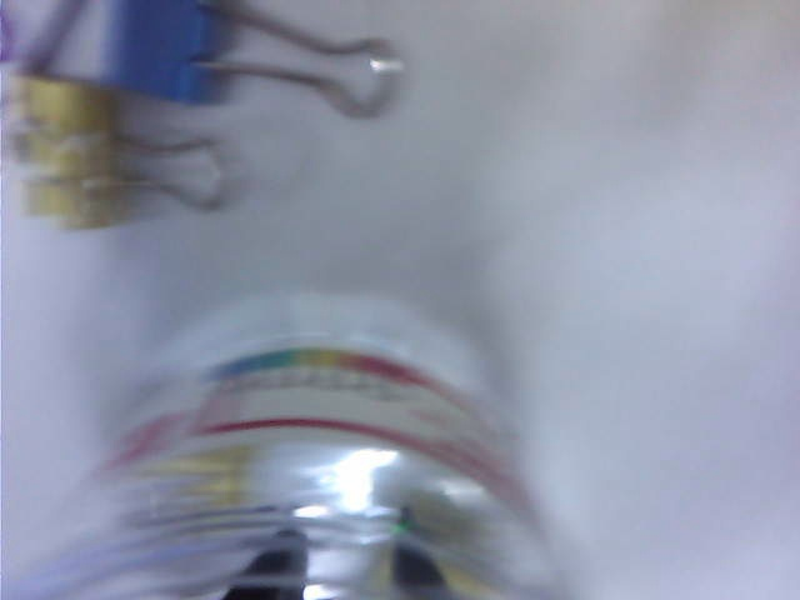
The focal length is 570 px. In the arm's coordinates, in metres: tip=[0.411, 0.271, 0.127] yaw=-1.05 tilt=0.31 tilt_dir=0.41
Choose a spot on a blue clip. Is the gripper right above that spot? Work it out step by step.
Blue clip: pixel (163, 36)
Going straight down, the gripper lands at: (357, 489)
Gap right in the picture ≈ -0.034 m
Gap up in the picture ≈ 0.079 m
Picture right, in the arm's axes = (cos(yaw), sin(yaw)) = (cos(-1.05), sin(-1.05)) = (0.498, -0.867)
Picture up, in the arm's axes = (-sin(yaw), cos(yaw)) = (0.867, 0.498)
Move = gap right × picture right + gap up × picture up = -0.034 × (0.498, -0.867) + 0.079 × (0.867, 0.498) = (0.052, 0.069) m
Target = tip + move = (0.411, 0.271) + (0.052, 0.069) = (0.463, 0.340) m
Distance to move = √(0.052² + 0.069²) = 0.086 m
Lined up (within 0.02 m)? 0.086 ≥ 0.02, so no
